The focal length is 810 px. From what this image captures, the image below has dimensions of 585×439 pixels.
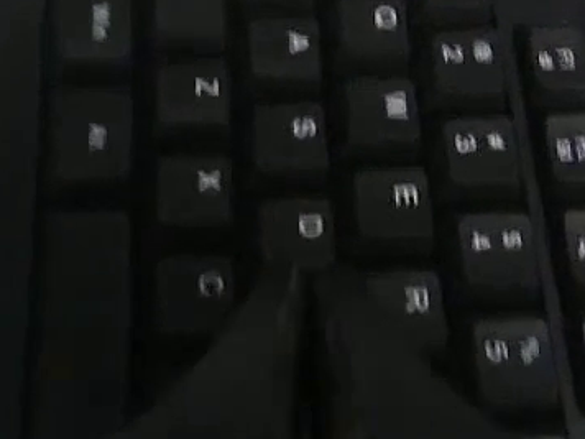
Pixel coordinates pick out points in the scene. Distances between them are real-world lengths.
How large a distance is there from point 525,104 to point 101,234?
0.09 metres

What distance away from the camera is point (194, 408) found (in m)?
0.08

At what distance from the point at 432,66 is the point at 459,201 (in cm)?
2.8

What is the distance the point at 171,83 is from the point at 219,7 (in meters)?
0.02

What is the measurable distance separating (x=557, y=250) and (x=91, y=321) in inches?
3.44

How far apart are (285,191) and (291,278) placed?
4.7 centimetres

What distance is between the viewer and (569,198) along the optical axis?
0.517 ft

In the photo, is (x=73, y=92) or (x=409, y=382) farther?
(x=73, y=92)

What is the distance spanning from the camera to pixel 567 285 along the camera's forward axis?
153mm

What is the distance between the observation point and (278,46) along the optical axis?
0.530 ft

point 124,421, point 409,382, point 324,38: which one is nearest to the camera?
point 409,382

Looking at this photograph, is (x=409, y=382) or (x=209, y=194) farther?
(x=209, y=194)

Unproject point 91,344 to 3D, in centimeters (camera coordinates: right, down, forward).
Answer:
(-3.5, 2.2, 14.6)

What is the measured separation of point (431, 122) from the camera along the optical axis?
0.16 m

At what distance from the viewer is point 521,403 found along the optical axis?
14.7cm

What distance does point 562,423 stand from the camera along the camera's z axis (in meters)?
0.15

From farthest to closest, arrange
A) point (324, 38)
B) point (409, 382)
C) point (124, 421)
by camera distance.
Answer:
point (324, 38) → point (124, 421) → point (409, 382)

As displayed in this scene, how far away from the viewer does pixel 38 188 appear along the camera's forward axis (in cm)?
15.5

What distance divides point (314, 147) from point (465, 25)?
1.73 inches

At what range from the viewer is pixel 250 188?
0.16 m

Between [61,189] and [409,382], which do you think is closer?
[409,382]

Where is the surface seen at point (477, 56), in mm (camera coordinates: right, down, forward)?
(38, -33, 163)

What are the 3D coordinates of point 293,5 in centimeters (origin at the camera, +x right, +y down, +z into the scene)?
(0.0, -4.4, 16.5)
